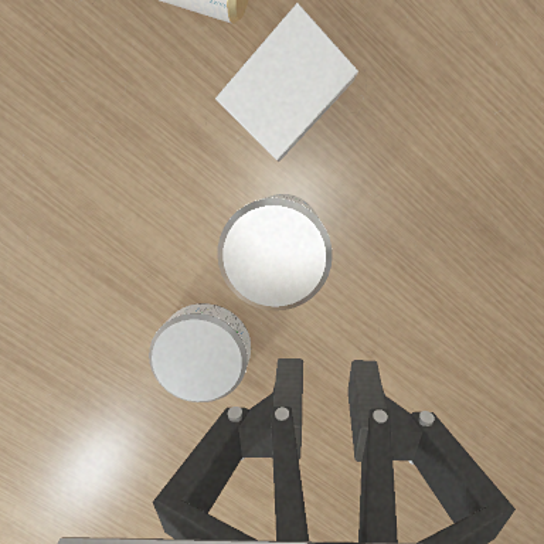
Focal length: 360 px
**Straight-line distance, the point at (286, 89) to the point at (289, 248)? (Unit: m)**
0.141

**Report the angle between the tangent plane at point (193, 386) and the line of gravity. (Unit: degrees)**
90

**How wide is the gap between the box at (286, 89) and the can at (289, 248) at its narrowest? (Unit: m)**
0.026

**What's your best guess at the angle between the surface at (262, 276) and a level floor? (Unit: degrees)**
0

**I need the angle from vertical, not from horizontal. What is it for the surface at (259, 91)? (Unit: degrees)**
90

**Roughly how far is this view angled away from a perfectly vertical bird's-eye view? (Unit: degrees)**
14

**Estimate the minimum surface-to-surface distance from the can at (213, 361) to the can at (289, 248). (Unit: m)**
0.056

